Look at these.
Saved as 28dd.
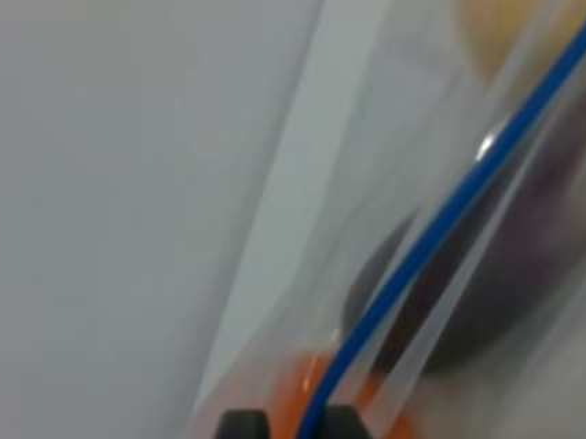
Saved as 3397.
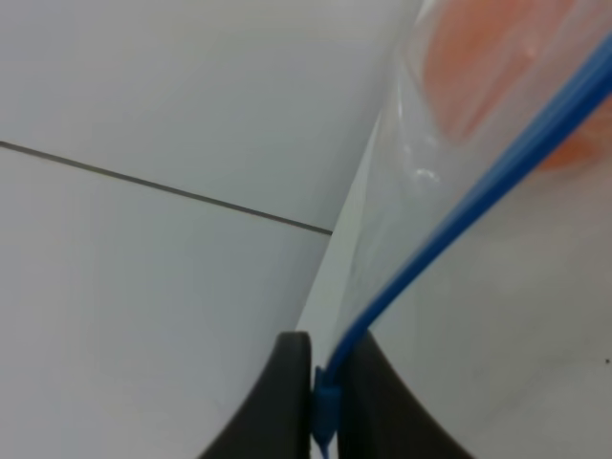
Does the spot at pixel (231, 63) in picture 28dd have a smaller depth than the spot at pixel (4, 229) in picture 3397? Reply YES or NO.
NO
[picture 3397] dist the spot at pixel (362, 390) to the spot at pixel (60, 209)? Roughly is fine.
approx. 34 cm
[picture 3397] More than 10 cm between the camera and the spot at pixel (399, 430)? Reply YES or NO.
NO
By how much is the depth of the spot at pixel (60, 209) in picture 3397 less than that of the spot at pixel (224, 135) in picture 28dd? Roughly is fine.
8 cm
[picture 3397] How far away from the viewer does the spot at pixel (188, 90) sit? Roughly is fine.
approx. 35 cm
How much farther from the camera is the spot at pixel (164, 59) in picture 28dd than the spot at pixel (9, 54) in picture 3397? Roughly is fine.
12 cm
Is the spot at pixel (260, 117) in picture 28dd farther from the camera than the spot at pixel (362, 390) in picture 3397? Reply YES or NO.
YES
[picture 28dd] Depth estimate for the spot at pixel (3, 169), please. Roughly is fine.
approx. 43 cm
